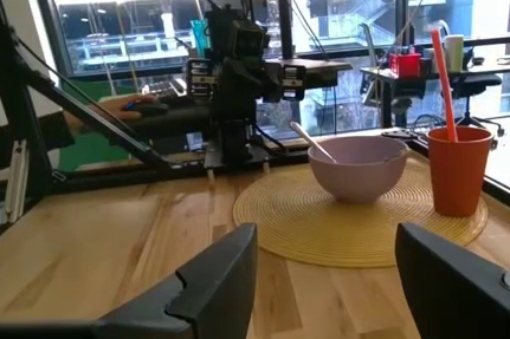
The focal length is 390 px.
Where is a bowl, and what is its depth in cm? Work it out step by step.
Position in the image: (363, 175)
Edges: (311, 169), (402, 169)
Span in the image = 402 - 311 = 91 px
Real span ≈ 12.6 cm
Depth = focal length · real span / span in the image = 390 · 12.6 / 91 = 54.0 cm
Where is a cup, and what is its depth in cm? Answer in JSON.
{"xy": [458, 158], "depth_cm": 47.4}
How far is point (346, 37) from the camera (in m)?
3.39
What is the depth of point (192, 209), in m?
0.60
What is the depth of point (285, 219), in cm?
53.8
